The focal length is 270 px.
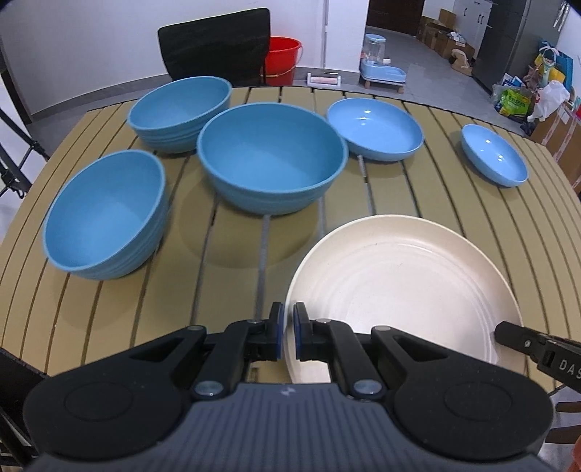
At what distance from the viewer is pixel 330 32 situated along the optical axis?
1.21 meters

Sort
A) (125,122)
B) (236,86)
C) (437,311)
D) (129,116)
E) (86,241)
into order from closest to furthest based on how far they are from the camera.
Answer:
(437,311) → (86,241) → (129,116) → (125,122) → (236,86)

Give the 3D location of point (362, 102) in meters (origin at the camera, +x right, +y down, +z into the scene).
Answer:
(0.111, -0.226, 0.384)

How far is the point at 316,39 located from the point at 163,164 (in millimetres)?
1449

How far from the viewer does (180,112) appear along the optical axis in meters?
0.37

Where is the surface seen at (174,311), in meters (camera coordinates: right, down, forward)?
(-0.113, 0.064, 0.234)

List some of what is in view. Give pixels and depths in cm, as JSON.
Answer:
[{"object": "slatted tan table", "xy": [454, 203], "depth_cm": 31.8}, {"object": "cream plate", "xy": [407, 283], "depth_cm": 19.4}, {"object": "black chair", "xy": [214, 44], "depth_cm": 65.8}, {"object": "red bucket", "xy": [281, 60], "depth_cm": 115.2}, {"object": "blue pet feeder", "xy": [381, 65], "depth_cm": 138.3}]

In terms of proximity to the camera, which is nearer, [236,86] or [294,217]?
[294,217]

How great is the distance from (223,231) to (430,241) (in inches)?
8.00

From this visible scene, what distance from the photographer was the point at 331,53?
1.33 m

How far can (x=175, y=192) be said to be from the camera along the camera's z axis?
0.31 m

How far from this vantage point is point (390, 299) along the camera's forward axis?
191 millimetres

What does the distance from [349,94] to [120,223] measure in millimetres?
446

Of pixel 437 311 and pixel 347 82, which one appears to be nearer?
pixel 437 311

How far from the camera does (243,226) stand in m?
0.29

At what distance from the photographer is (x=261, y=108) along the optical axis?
0.30 m

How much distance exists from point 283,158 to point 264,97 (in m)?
0.20

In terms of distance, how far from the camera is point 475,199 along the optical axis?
32.5 centimetres
